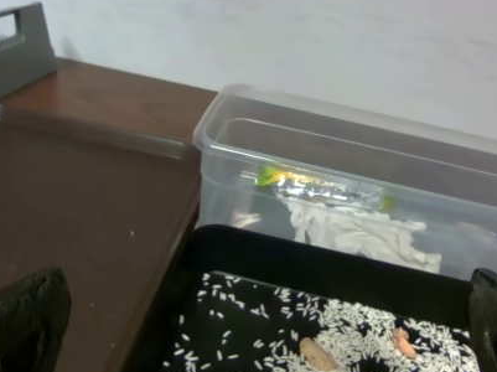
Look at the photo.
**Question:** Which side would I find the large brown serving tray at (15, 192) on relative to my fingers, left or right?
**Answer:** The answer is left.

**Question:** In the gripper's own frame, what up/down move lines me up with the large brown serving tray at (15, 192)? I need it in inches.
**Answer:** It's 4.2in down.

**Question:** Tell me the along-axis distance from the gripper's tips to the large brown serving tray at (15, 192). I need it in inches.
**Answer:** Around 9.3in forward.

